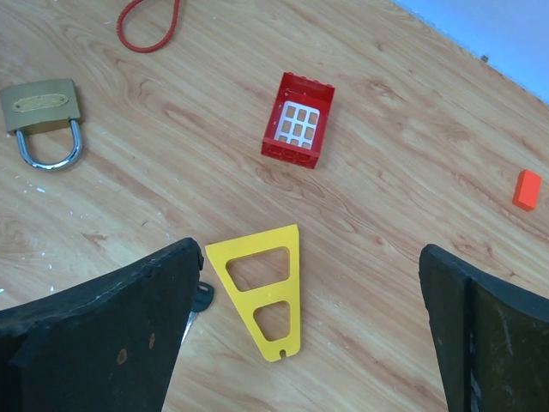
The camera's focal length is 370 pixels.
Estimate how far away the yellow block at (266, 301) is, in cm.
35.5
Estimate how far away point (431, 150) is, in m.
0.476
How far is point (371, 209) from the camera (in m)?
0.432
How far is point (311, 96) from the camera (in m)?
0.456
